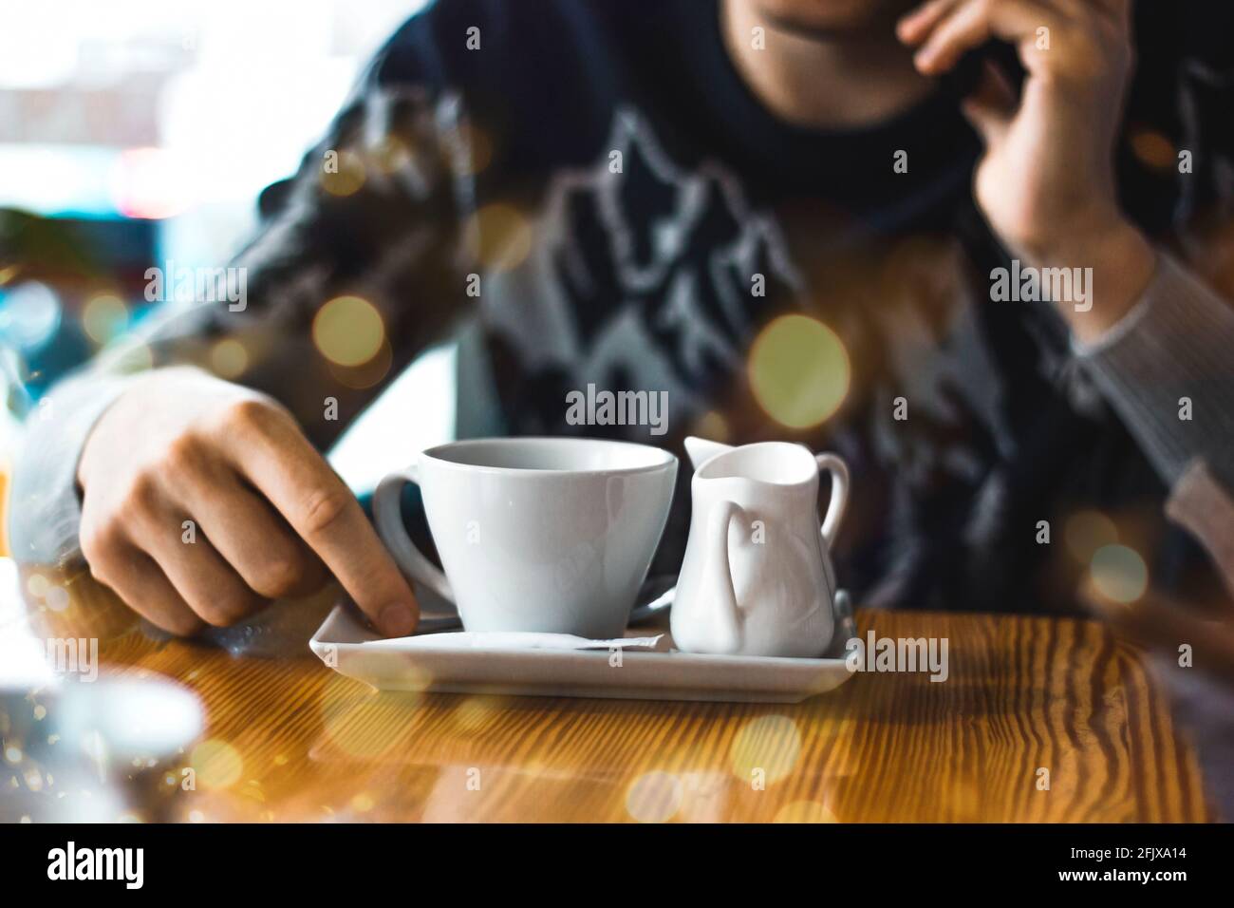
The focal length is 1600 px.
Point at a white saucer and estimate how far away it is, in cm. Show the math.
Pixel: (571, 669)
Endpoints: (312, 650), (842, 683)
Size in pixels = √((842 - 312)² + (683 - 650)²) = 531 px
Physical size ≈ 19.8 cm
Distance from the camera = focal length · physical size / size in pixels = 1600 · 19.8 / 531 = 59.7 cm
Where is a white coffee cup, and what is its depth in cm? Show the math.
Pixel: (535, 530)
Endpoints: (378, 528), (662, 530)
Size in pixels = √((662 - 378)² + (530 - 528)²) = 284 px
Physical size ≈ 11.2 cm
Distance from the camera = focal length · physical size / size in pixels = 1600 · 11.2 / 284 = 63.1 cm
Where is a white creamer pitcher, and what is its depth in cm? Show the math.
Pixel: (757, 551)
Endpoints: (748, 655), (770, 443)
Size in pixels = √((770 - 748)² + (655 - 443)²) = 213 px
Physical size ≈ 8.2 cm
Distance from the camera = focal length · physical size / size in pixels = 1600 · 8.2 / 213 = 61.6 cm
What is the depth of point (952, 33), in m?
0.910
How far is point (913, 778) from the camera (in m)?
0.550
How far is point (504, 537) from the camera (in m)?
0.619
